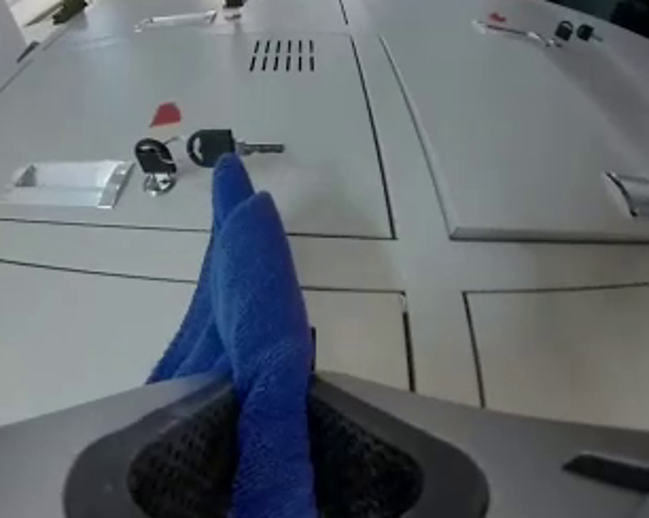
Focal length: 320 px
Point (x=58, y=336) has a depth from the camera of 12.6 cm.
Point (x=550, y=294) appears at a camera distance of 16.1 cm.
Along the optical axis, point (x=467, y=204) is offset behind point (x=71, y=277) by 4.2 cm.
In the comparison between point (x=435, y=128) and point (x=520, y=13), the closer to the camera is point (x=435, y=128).
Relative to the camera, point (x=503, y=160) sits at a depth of 20.7 cm.
